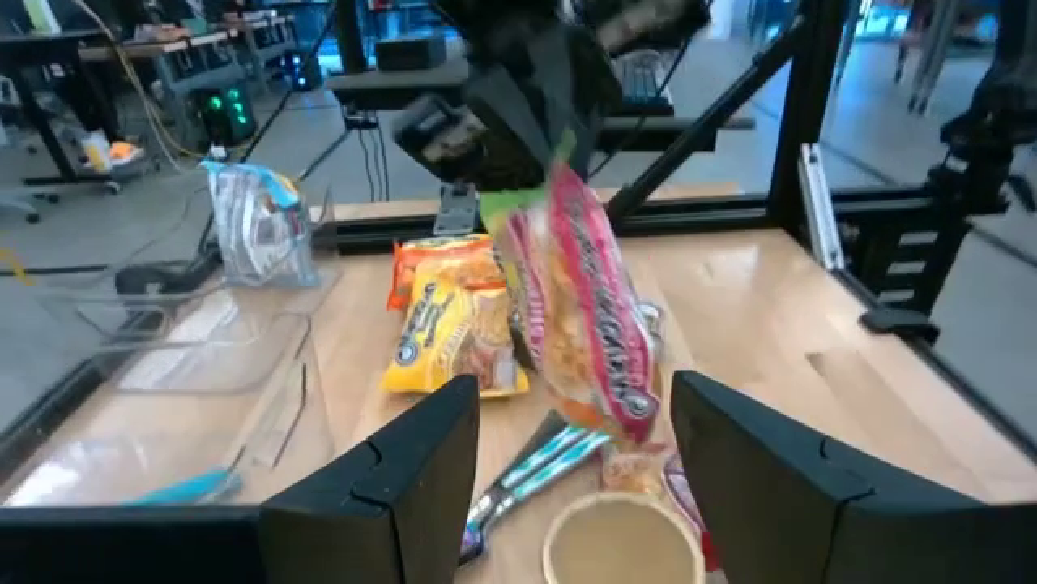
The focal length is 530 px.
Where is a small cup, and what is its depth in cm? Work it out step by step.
Position in the image: (621, 541)
Edge pixels: (546, 538), (694, 538)
Size in the image = 694 - 546 = 148 px
Real size: about 5.4 cm
Distance from the camera = focal length * real size / size in the image = 530 * 5.4 / 148 = 19.3 cm
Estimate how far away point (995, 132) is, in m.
0.610
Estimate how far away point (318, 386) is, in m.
0.453
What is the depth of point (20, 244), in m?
2.900
